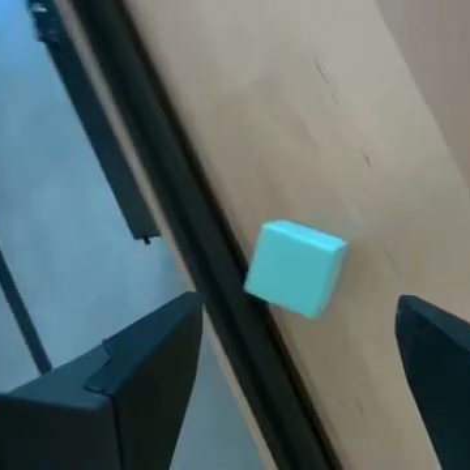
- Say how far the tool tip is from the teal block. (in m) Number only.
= 0.053
